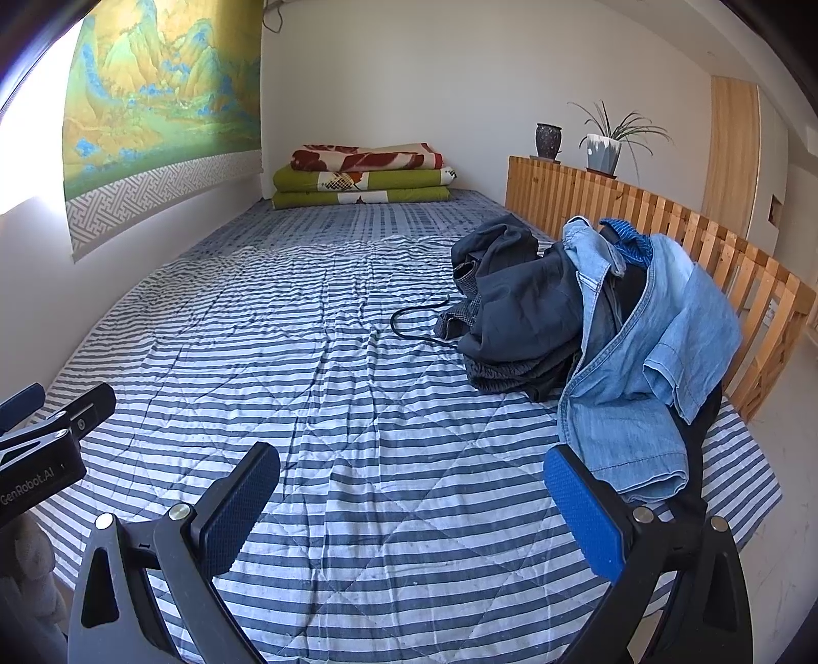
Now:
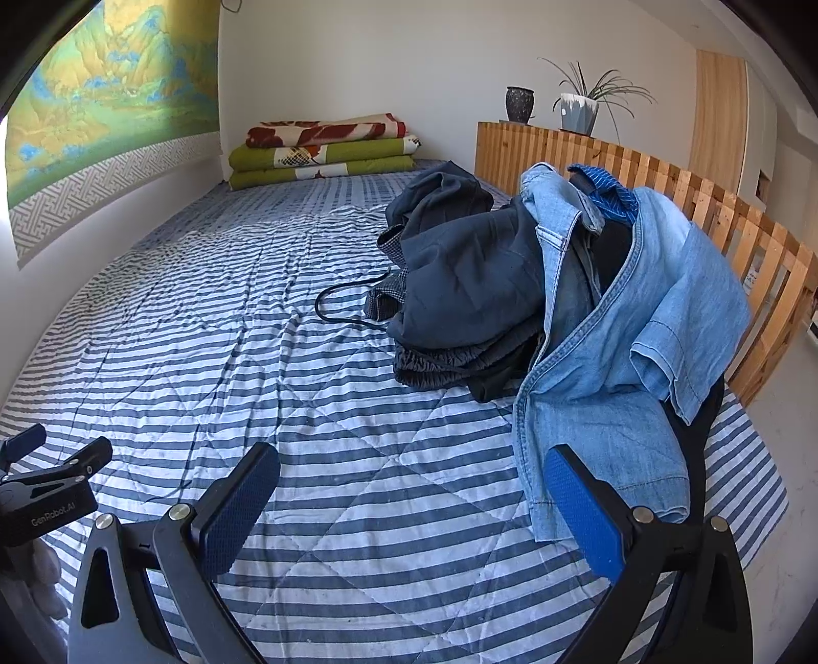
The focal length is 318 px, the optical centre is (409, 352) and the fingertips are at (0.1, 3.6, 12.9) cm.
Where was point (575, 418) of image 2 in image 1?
[602, 415]
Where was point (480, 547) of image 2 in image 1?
[539, 505]
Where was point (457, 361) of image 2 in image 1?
[517, 372]
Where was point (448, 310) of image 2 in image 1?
[515, 334]
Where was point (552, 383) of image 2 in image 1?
[586, 389]
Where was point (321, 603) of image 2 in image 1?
[423, 552]
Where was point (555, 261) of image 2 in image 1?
[592, 300]
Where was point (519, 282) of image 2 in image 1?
[564, 314]
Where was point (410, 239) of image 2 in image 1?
[484, 278]
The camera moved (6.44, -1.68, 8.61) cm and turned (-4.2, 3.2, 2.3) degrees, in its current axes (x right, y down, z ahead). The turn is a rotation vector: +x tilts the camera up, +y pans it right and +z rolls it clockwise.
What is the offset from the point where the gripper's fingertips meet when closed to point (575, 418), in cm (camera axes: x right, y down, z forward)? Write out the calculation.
Match in image 1: (602, 415)
Lens distortion: too large to triangulate
Depth: about 24.7 cm
Right of the camera: about 14.5 cm
Down from the camera: about 5.8 cm
From the fingertips = (right, down, depth) - fingertips = (14.5, 5.8, 24.7) - (0.1, 3.6, 12.9) = (14.4, 2.2, 11.8) cm
If I closed now, would that point be between the fingertips? no
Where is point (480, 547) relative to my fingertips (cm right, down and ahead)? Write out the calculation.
Match in image 1: (539, 505)
Lens distortion: significant, but it mostly cancels in the depth
Without the rotation = (539, 505) rotated by (4.2, -3.2, -2.3) degrees = (520, 470)
Disparity in y = 470 - 547 = -77 px
Pixels from centre = 470 - 352 = 118 px
Depth = (focal length * move down - pixels from centre * move ahead) / disparity = (318 * (-1.68) - 118 * 8.61) / (-77) = (-534.24 - 1015.98) / (-77) = -1550.22 / (-77) = 20.1 cm
Right of the camera: about 5.3 cm
Down from the camera: about 14.6 cm
From the fingertips = (right, down, depth) - fingertips = (5.3, 14.6, 20.1) - (0.1, 3.6, 12.9) = (5.2, 11.0, 7.2) cm
If I closed now, would that point be between the fingertips? no
